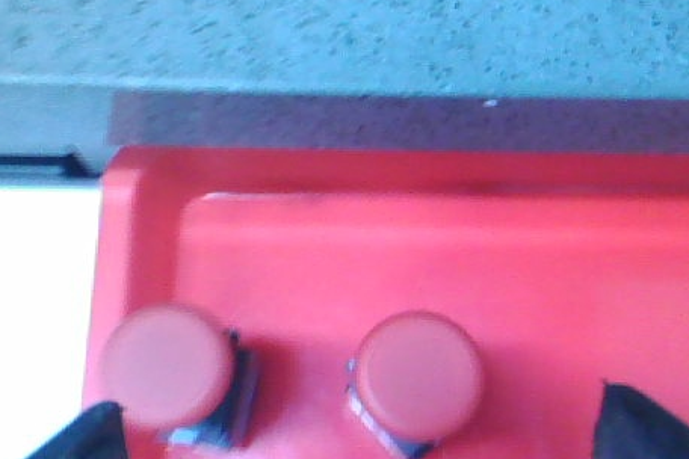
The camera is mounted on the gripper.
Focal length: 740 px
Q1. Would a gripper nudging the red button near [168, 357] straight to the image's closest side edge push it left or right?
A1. left

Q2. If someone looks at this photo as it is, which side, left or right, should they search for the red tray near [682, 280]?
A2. right

